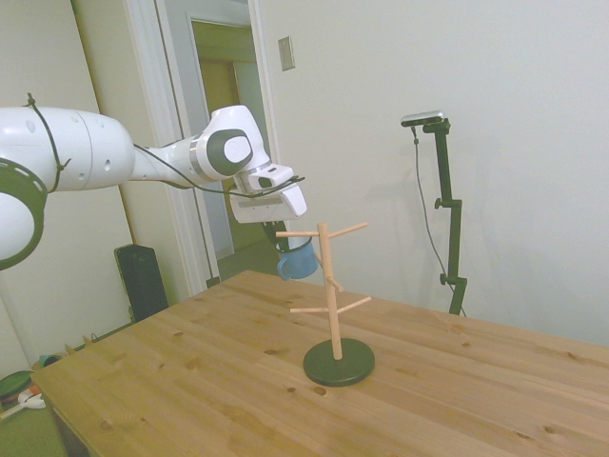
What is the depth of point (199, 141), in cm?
68.8
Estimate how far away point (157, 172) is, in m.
0.707
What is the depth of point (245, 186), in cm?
78.6
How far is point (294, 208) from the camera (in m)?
0.767
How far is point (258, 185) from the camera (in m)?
0.773
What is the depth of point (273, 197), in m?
0.794
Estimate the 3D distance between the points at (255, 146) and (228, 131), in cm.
8.0
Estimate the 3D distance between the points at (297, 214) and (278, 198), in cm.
5.4
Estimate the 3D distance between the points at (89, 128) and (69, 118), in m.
0.024
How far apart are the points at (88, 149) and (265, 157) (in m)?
0.369
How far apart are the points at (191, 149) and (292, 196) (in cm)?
21.2
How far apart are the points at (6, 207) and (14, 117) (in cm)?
13.0
